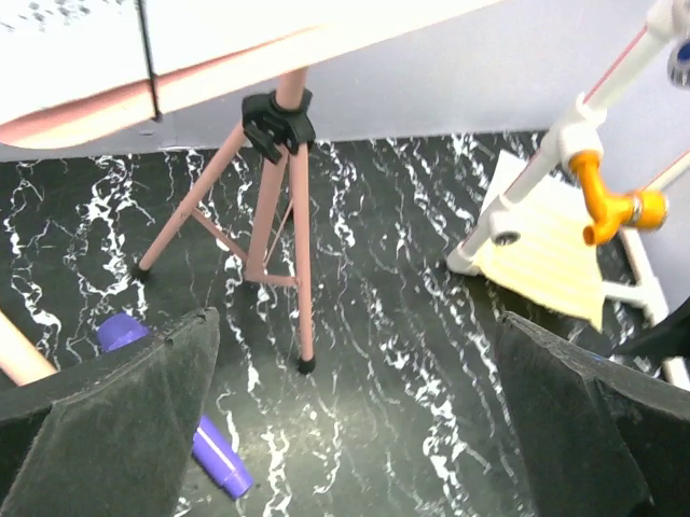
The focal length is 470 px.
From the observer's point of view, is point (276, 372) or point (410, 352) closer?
point (276, 372)

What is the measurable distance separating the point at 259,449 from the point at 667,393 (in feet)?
1.64

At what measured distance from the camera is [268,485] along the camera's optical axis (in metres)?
0.50

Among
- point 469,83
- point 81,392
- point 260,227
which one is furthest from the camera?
point 469,83

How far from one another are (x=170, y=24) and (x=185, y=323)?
13.2 centimetres

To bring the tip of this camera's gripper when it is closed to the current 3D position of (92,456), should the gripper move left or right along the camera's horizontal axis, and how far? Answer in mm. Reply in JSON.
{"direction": "left", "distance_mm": 47}

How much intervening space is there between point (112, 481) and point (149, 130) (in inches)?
25.88

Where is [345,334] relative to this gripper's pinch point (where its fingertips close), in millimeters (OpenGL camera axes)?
(-1, -80, -462)

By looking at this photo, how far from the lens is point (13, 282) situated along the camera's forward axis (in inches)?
21.49

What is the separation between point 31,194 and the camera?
60.6cm

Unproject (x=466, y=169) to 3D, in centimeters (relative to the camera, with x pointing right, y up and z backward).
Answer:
(21.7, 15.8, -82.4)

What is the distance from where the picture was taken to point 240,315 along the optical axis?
592mm

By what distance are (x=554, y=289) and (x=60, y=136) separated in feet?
2.13

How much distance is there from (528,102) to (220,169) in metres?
0.69

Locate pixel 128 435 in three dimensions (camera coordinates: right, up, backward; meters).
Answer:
(-0.043, -0.036, -0.094)

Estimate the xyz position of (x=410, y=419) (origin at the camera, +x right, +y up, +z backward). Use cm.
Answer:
(8.2, -20.0, -57.4)

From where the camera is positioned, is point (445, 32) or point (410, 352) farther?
point (445, 32)

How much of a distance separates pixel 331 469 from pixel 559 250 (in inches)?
19.88

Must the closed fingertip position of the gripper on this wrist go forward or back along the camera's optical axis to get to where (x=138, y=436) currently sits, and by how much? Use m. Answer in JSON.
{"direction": "back", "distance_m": 0.051}

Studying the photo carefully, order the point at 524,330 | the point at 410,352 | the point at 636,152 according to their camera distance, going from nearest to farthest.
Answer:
the point at 524,330, the point at 410,352, the point at 636,152

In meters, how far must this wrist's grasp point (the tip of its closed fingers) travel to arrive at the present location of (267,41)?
0.14

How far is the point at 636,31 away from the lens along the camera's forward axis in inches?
31.60

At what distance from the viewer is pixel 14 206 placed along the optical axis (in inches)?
23.35

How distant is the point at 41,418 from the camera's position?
0.07m

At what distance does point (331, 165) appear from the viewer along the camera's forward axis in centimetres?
75.1

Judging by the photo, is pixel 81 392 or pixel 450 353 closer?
pixel 81 392

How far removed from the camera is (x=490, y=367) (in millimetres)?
646
